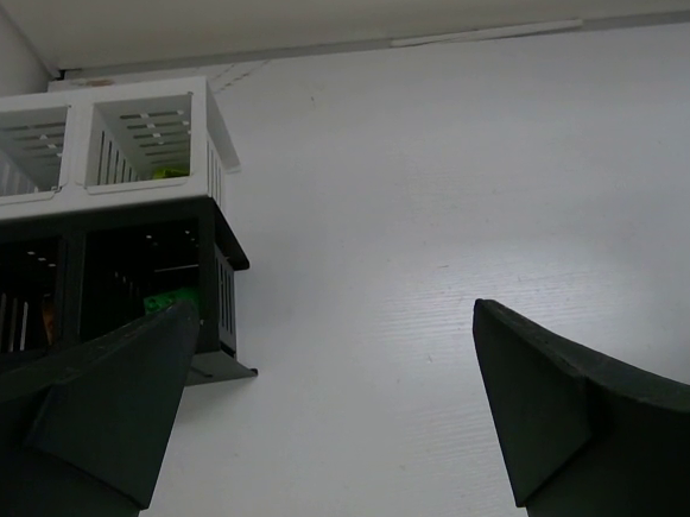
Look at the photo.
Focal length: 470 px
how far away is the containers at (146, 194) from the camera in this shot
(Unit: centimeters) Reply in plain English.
The containers at (146, 194) appears at a camera distance of 32.1 centimeters.
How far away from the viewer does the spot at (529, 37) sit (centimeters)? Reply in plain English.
The spot at (529, 37) lies at roughly 54.5 centimeters from the camera.
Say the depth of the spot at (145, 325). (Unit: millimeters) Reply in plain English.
The spot at (145, 325) has a depth from the camera of 119 millimeters.
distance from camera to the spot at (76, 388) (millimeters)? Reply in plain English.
From the viewpoint of this photo, the spot at (76, 388) is 87 millimeters away.
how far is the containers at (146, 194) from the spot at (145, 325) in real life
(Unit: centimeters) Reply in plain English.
The distance from the spot at (145, 325) to the containers at (146, 194) is 22.7 centimeters.
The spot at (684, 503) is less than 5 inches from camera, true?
yes
